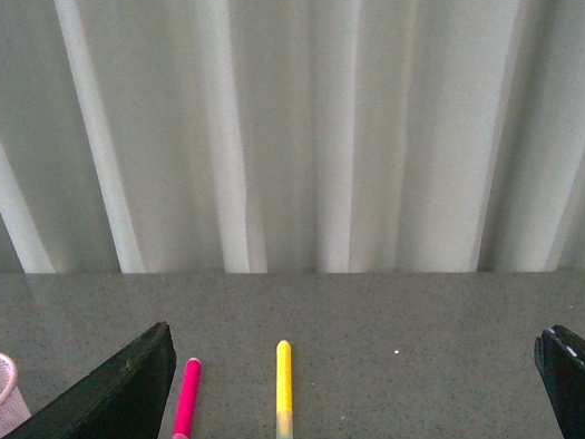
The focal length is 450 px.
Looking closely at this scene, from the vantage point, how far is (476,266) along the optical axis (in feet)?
2.14

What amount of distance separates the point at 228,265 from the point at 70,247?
234 millimetres

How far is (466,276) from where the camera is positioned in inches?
25.07

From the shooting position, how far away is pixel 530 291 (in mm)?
595

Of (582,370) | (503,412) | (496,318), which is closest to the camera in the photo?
(582,370)

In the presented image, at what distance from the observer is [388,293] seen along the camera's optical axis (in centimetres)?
60.3

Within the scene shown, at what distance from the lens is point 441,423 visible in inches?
15.76

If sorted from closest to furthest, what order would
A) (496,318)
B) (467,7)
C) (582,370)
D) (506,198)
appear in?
(582,370), (467,7), (496,318), (506,198)

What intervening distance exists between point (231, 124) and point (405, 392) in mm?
360

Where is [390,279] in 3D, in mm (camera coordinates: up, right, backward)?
(-87, 143, -637)

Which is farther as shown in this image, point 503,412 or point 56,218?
point 56,218

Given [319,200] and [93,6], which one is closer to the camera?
[93,6]

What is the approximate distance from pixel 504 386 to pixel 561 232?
28.2cm

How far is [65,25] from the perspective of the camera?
0.49 metres

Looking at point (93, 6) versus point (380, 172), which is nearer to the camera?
point (93, 6)

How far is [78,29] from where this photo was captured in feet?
1.61

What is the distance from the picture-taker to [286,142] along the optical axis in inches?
22.96

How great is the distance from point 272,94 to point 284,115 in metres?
0.03

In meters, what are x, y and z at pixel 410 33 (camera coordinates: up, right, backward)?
(0.214, 0.137, -0.514)

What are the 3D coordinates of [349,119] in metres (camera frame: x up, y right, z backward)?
(0.119, 0.068, -0.533)

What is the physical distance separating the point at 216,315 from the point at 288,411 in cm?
19.1

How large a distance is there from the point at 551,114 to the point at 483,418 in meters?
0.38

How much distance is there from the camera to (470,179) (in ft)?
1.88
